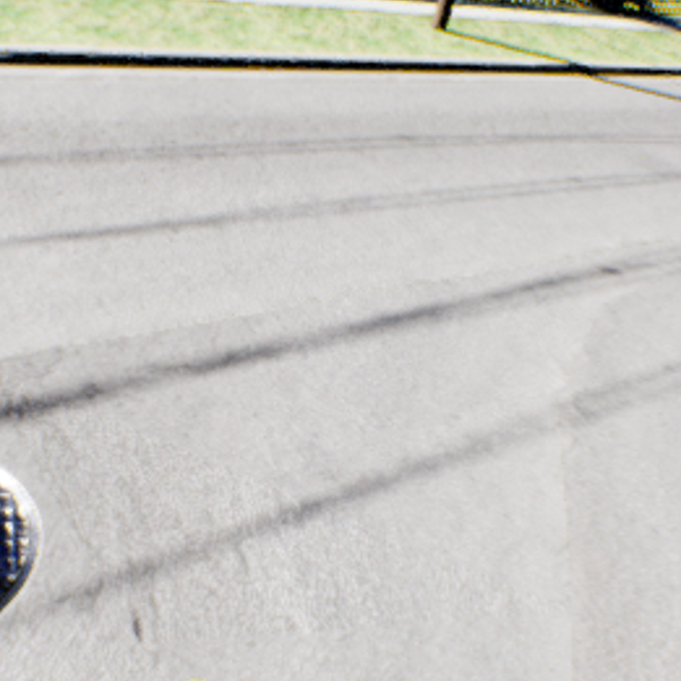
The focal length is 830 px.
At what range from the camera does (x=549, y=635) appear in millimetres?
3484

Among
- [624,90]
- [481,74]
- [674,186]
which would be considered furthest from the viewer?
[624,90]

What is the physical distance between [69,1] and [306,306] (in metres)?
6.17

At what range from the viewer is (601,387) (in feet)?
17.5

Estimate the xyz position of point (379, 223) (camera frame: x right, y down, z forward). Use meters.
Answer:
(0.30, -0.89, 6.71)

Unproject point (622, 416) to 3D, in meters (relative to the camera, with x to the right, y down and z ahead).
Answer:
(1.70, 0.48, 5.10)

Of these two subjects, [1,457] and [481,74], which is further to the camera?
[481,74]

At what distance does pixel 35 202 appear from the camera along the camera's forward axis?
18.7 ft

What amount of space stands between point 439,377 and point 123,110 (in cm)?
418

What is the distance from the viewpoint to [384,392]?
15.5 ft

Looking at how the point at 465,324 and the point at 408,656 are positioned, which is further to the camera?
the point at 465,324

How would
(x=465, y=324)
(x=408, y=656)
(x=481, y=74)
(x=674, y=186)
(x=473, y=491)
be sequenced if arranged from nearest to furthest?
(x=408, y=656)
(x=473, y=491)
(x=465, y=324)
(x=674, y=186)
(x=481, y=74)

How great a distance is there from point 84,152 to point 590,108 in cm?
727

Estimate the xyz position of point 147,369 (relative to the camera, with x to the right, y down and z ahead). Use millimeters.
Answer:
(-1033, 170, 4412)

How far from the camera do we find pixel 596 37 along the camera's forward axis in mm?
15071

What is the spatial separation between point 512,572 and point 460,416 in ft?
3.77

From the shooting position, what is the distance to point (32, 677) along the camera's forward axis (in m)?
2.77

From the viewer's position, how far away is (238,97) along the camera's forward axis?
8.52 metres

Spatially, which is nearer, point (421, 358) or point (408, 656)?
point (408, 656)

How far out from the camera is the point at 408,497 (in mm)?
4025

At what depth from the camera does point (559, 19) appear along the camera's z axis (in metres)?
15.8

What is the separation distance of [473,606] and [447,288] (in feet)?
9.57

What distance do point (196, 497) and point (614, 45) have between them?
1354cm
